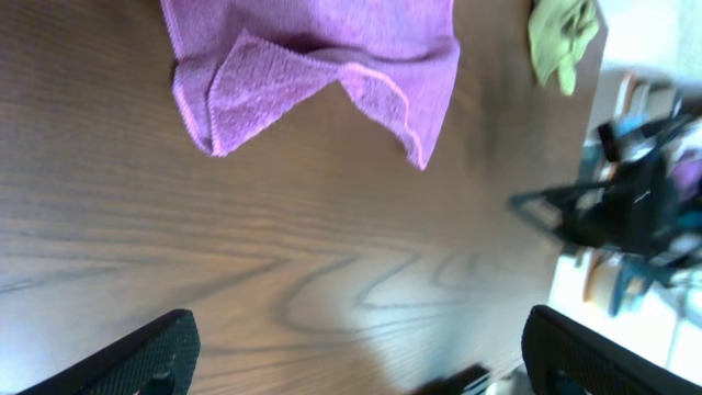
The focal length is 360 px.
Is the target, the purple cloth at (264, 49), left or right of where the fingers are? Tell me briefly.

It's left for the purple cloth at (264, 49).

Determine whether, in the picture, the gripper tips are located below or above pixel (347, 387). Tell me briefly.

In the picture, the gripper tips are above pixel (347, 387).

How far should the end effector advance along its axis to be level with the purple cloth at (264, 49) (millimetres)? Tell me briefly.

134mm in the pointing direction.

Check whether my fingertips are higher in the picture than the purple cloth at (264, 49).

No.

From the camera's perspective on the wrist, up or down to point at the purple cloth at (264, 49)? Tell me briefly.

Move the hand up.

